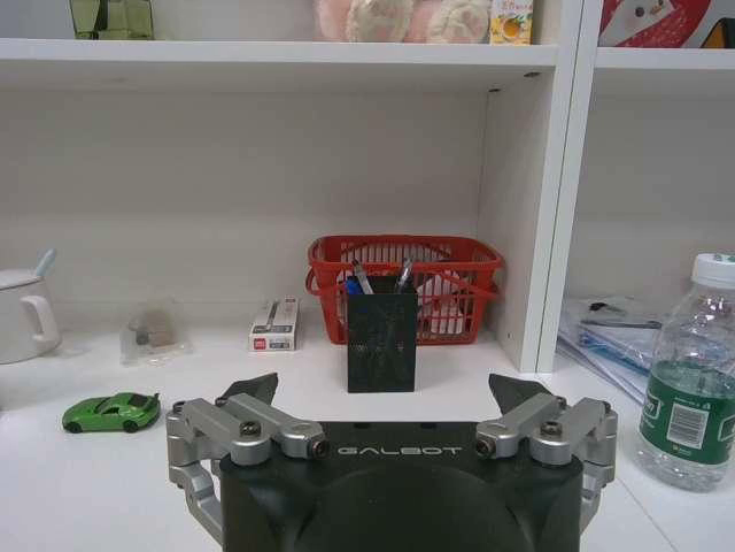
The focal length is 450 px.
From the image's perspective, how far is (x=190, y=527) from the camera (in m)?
0.307

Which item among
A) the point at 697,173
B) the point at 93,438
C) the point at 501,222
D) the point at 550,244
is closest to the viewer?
the point at 93,438

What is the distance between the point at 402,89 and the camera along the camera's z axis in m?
0.600

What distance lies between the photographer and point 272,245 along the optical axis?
719 mm

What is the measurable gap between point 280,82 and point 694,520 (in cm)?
57.5

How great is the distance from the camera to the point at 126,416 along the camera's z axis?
40.2cm

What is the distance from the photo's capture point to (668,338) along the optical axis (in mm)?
337

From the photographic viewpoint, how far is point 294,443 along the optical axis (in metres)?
0.124

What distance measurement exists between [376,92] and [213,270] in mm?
375

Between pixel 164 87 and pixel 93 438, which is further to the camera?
pixel 164 87

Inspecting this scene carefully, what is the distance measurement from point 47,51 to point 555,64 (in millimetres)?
482

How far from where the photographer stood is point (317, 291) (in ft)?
1.836

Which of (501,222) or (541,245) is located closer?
(541,245)

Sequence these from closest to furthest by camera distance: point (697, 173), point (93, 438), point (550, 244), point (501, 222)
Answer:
point (93, 438), point (550, 244), point (501, 222), point (697, 173)

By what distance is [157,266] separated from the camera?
2.385 feet

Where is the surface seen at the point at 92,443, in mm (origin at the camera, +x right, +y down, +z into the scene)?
(-237, 143, 392)

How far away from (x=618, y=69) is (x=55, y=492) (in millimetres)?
615

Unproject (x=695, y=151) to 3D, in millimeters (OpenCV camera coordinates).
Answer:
(512, -199, 684)

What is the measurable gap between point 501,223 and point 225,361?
395 mm

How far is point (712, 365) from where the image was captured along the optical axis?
315mm

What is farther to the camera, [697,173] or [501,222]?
[697,173]

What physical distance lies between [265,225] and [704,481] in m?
0.603

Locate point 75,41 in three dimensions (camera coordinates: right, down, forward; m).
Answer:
(-0.269, -0.224, 0.417)
